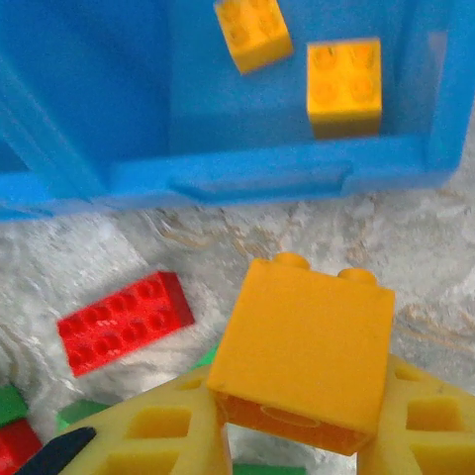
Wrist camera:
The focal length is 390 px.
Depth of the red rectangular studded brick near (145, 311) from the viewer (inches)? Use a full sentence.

Seen from the camera, the red rectangular studded brick near (145, 311) lies at a depth of 7.6 inches.

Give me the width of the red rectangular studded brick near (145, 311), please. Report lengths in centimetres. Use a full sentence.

The red rectangular studded brick near (145, 311) is roughly 3.0 centimetres across.

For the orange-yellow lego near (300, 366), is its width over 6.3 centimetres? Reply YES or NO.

NO

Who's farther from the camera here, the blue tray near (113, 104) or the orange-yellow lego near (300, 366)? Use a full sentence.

In terms of distance to the camera, between the blue tray near (113, 104) and the orange-yellow lego near (300, 366) the larger belongs to the blue tray.

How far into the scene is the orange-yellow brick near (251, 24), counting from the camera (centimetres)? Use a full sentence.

In camera coordinates, the orange-yellow brick near (251, 24) has a depth of 19.6 centimetres.

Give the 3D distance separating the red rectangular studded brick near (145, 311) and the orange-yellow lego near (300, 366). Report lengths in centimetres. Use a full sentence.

The direct distance between the red rectangular studded brick near (145, 311) and the orange-yellow lego near (300, 366) works out to 14.4 centimetres.

